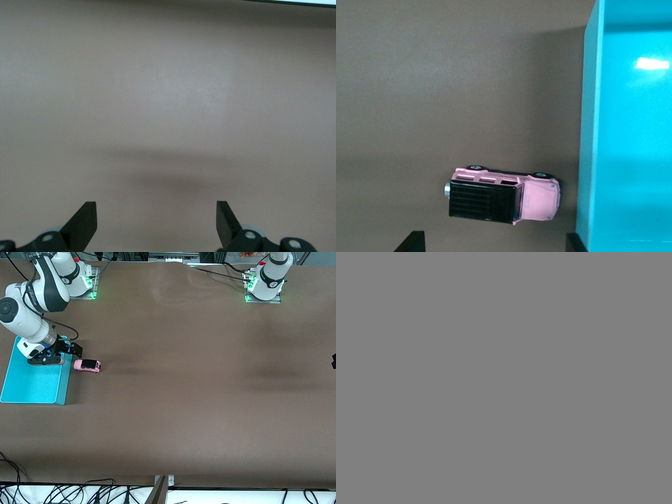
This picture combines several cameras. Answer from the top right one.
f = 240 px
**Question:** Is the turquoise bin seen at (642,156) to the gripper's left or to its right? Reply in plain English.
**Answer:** right

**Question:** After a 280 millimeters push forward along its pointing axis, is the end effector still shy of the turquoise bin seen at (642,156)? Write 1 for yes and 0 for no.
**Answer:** 0

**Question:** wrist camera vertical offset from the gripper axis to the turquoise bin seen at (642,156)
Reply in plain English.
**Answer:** A correction of 38 millimeters up.

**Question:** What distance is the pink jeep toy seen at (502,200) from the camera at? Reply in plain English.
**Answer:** It's roughly 253 millimeters from the lens.

